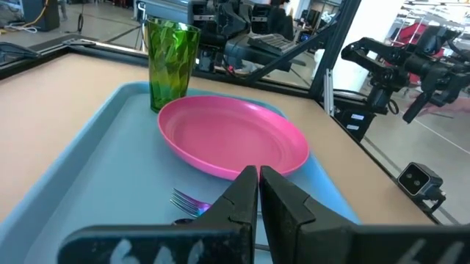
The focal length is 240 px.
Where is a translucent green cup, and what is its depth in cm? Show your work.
Position in the image: (172, 36)
Endpoints: (149, 65), (194, 65)
Size in pixels = 194 - 149 = 45 px
Real size ≈ 7.8 cm
Depth = focal length × real size / size in pixels = 240 × 7.8 / 45 = 41.6 cm
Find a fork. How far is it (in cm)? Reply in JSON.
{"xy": [189, 205], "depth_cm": 27.0}
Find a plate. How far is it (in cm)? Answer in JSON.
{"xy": [224, 133], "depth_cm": 42.5}
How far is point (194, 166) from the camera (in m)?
0.30
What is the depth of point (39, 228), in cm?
21.5
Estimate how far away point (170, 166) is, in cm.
32.4
